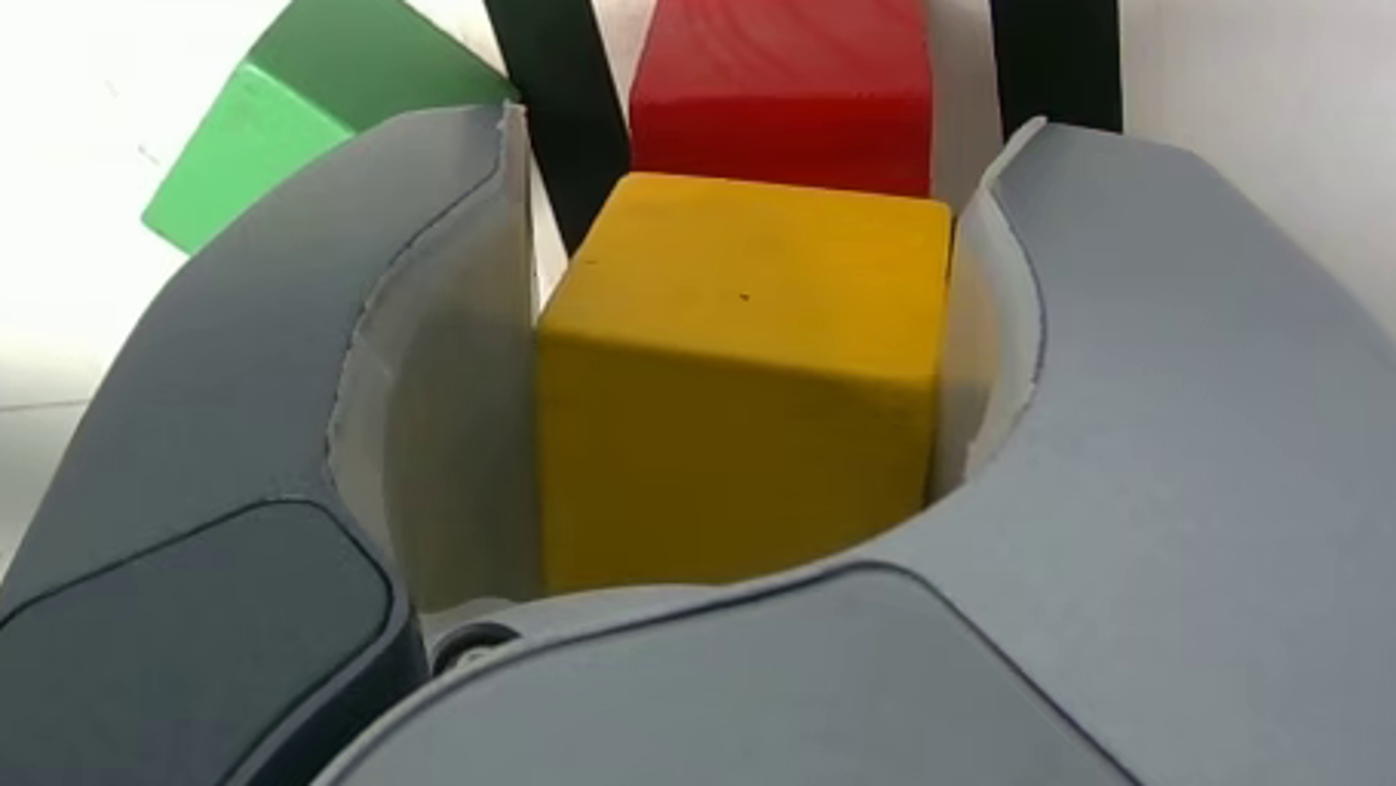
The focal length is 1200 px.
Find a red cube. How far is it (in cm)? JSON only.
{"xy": [771, 81], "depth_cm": 16.1}
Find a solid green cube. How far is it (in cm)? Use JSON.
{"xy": [351, 56], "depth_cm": 18.7}
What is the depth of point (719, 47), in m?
0.17
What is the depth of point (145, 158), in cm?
23.8
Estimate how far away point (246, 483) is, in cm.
7.6
